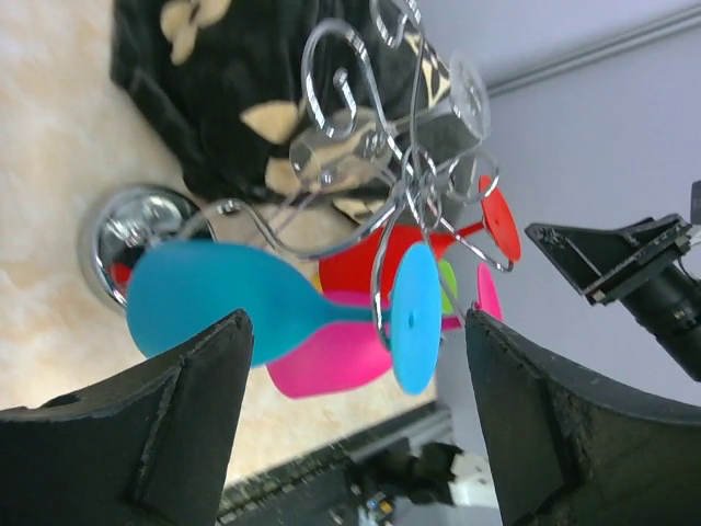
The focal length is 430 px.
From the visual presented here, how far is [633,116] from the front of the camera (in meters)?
0.83

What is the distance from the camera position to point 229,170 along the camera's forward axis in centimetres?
46.9

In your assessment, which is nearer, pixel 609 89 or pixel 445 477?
pixel 445 477

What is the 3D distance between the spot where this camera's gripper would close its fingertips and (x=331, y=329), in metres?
0.16

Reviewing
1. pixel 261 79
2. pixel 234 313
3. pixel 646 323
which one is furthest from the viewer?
pixel 261 79

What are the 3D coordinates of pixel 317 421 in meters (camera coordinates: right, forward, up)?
(-0.058, 0.637, -0.235)

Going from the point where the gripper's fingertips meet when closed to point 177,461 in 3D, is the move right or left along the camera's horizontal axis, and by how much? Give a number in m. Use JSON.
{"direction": "left", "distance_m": 0.038}

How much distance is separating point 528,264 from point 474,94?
2.125 feet

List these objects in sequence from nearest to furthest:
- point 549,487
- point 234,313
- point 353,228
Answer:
point 549,487
point 234,313
point 353,228

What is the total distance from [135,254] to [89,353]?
0.332 ft

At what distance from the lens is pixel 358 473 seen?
684mm

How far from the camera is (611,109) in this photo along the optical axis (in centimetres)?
85.7

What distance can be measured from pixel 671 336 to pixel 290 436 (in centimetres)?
46.2

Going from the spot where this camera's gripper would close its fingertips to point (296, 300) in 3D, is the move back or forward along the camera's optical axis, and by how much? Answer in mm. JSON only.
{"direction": "forward", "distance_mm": 93}

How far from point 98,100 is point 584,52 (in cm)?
90.1

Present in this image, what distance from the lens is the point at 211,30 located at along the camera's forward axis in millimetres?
437

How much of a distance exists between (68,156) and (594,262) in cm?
49.7

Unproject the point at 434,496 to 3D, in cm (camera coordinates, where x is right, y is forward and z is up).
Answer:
(11.8, 64.0, -35.1)

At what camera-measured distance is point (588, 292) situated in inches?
15.12

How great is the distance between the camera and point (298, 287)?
0.25 metres

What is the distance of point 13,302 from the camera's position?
0.35 m

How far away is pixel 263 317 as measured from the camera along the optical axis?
0.24 m

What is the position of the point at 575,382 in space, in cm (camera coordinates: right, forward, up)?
(4.3, 8.3, -2.3)

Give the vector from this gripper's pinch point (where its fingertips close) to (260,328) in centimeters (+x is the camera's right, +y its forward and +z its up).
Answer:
(-5.4, 8.8, -1.7)

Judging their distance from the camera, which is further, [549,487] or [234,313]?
[234,313]

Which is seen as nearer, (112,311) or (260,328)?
(260,328)

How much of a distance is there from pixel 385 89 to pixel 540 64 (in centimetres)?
57.5
